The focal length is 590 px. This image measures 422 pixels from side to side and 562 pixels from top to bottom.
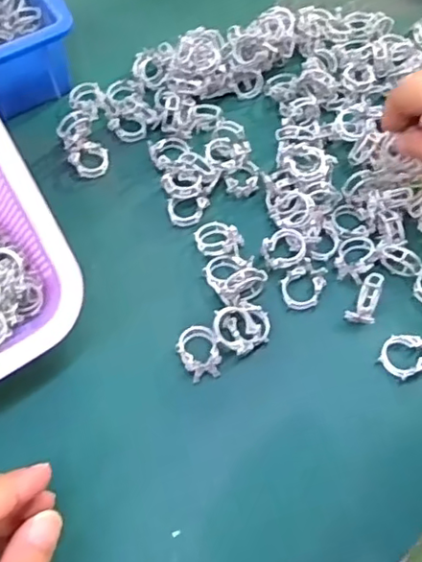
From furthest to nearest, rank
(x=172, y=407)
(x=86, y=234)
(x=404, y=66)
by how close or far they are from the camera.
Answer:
(x=404, y=66)
(x=86, y=234)
(x=172, y=407)

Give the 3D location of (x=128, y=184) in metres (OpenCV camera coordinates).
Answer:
(-0.061, -0.072, 0.430)

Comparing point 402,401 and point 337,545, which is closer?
point 337,545

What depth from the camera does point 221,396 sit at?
1.199 ft

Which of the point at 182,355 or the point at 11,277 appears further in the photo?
the point at 182,355

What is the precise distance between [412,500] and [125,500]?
0.161 meters

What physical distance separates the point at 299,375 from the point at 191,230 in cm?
12.2

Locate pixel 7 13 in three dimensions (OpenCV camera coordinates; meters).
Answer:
(-0.159, -0.208, 0.437)

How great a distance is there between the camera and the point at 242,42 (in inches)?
17.88

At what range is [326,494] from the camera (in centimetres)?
34.5

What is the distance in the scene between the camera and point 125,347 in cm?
37.4

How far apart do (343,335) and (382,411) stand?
2.01 inches

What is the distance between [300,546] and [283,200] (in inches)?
8.34

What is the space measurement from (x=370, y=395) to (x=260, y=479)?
0.273 ft

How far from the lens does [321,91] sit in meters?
0.456

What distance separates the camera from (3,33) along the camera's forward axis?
0.442 metres

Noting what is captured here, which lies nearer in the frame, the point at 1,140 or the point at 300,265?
the point at 1,140

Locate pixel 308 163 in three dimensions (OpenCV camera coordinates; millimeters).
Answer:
(70, -85, 421)

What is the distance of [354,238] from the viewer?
0.406 metres

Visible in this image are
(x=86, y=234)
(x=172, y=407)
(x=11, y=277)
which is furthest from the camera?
(x=86, y=234)

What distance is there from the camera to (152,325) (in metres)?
0.380

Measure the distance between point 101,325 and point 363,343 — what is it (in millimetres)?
167

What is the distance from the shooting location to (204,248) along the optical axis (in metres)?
0.398
